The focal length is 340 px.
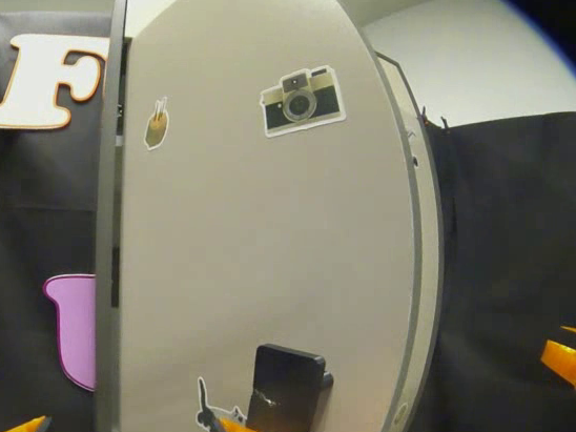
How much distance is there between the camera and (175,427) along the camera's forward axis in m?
0.194

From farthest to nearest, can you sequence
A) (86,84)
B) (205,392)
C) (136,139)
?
(86,84)
(136,139)
(205,392)

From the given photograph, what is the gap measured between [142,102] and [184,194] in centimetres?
12.9

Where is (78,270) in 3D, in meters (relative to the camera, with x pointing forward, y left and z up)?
(0.528, 0.387, -0.110)

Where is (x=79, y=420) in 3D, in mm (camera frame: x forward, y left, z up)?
(467, 390, -482)

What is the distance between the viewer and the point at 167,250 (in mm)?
229

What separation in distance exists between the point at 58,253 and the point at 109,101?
0.397 meters

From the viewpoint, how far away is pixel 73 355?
488mm

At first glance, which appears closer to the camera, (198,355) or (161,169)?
(198,355)

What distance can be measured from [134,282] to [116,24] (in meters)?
0.357

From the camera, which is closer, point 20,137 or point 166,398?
point 166,398

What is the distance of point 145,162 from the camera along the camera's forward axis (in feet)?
0.856

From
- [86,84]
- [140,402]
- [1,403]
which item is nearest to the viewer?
[140,402]

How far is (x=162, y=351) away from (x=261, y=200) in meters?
0.146

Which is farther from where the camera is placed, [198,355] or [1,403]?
[1,403]

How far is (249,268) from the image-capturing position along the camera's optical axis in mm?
184

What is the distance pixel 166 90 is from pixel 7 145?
0.477 metres

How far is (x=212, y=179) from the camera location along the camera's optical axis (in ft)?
0.693

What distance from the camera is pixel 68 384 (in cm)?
47.6

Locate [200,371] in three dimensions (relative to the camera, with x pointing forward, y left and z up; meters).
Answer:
(0.191, 0.051, -0.114)

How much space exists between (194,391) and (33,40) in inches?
33.41

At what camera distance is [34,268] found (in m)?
0.480

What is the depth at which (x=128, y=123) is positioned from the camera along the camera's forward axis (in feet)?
0.944
